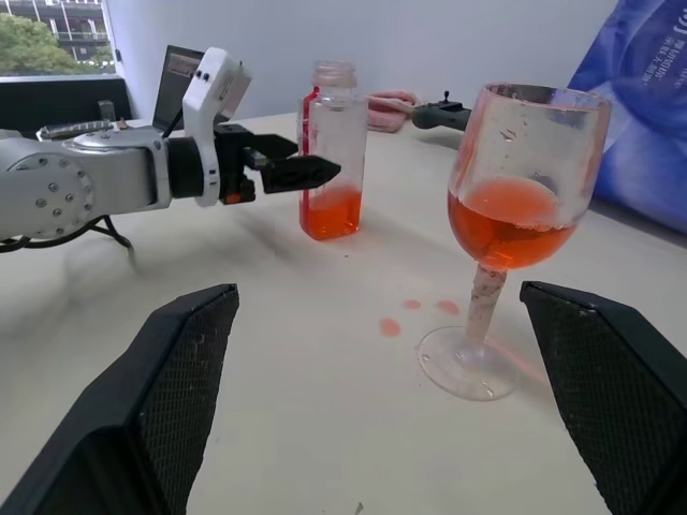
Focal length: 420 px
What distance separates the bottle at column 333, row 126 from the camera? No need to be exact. approximately 14 inches
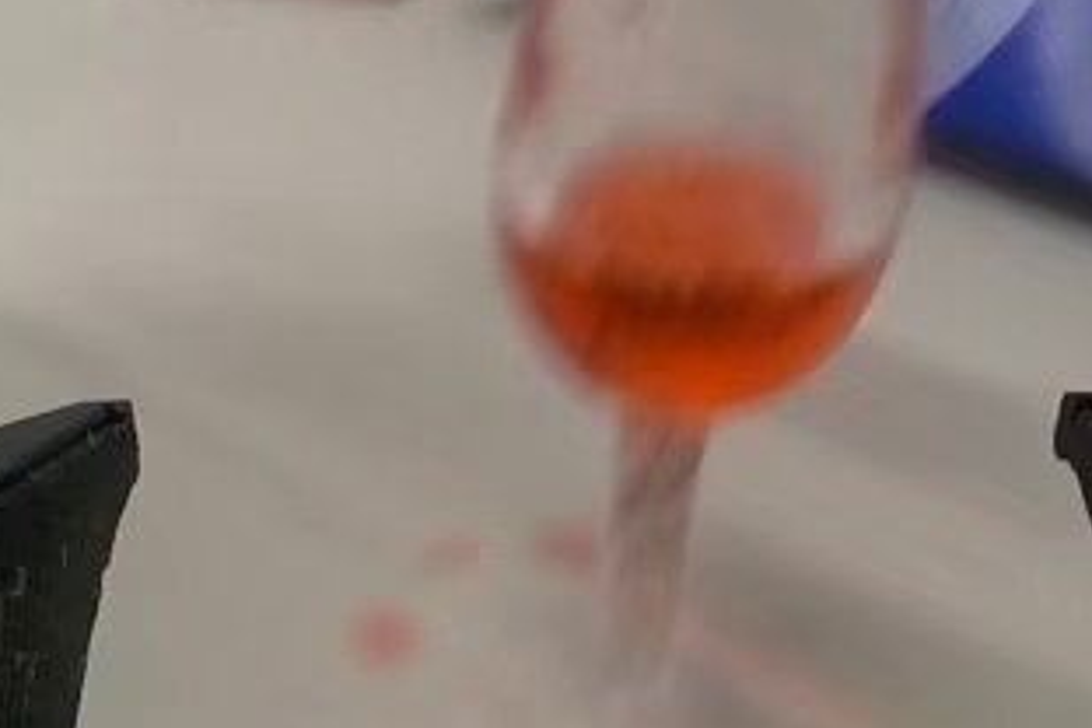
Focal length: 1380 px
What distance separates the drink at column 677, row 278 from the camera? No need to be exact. approximately 9 inches
